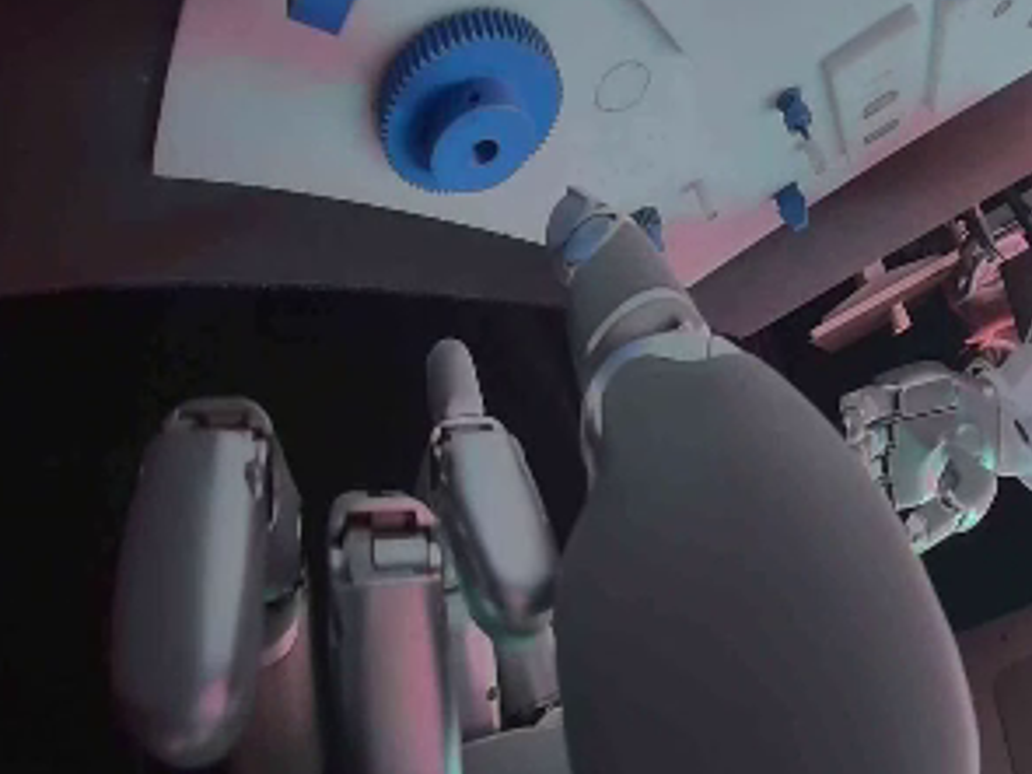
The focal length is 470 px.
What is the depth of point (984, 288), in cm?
117.9
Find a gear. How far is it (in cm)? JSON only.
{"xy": [470, 99], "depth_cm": 12.2}
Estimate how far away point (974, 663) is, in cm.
168.3
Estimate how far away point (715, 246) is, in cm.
35.5
